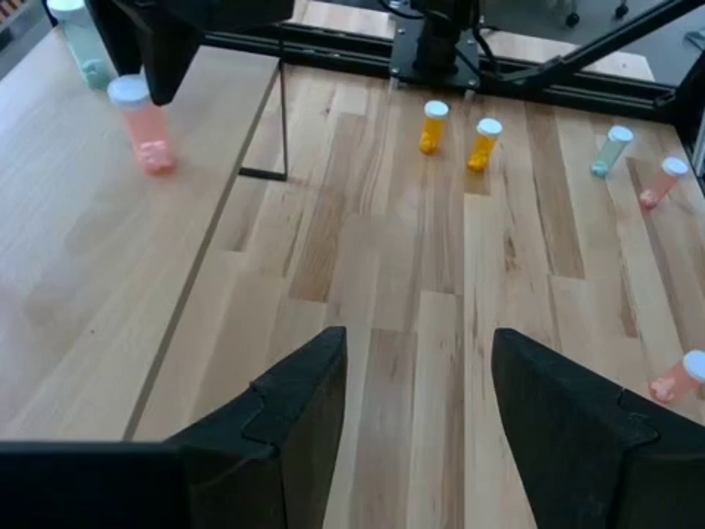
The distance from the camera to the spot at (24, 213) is 31.3 cm.
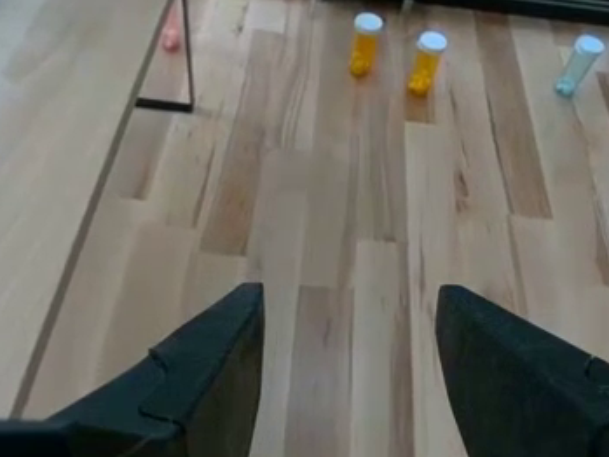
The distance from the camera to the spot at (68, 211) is 29.6 cm.
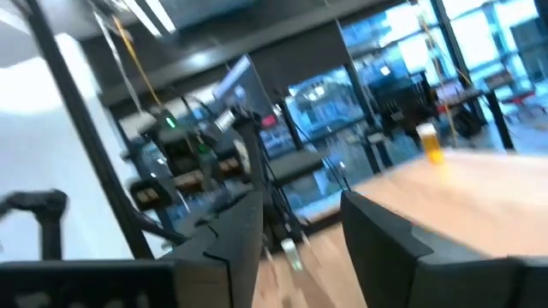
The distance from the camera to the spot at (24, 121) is 275.2 cm.
